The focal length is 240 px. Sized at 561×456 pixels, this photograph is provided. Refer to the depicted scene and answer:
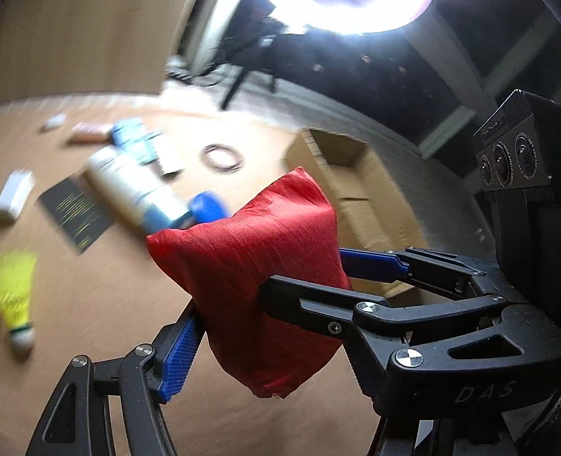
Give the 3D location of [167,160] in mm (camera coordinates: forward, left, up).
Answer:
(255, 134, 81)

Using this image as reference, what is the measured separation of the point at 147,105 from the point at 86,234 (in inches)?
9.40

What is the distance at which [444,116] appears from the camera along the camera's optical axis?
2.330ft

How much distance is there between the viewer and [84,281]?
0.16m

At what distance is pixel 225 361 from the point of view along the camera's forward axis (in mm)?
109

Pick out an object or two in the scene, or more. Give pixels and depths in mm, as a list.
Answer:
- stuffed red woven-fabric pouch (255, 284): 100 mm
- tan tabletop (96, 304): 155 mm

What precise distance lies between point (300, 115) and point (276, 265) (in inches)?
18.80

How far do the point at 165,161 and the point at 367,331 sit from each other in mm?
272

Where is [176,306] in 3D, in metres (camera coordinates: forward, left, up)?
(0.191, 0.093, -0.070)

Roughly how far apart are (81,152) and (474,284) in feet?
1.27

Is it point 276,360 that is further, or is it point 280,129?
point 280,129

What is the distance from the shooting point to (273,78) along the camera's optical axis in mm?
456

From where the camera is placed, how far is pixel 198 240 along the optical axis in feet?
0.31

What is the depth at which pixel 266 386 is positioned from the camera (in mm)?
107

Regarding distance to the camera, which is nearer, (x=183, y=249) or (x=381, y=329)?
(x=381, y=329)

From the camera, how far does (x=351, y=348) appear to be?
0.226 feet

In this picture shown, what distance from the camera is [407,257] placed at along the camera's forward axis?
13.5cm
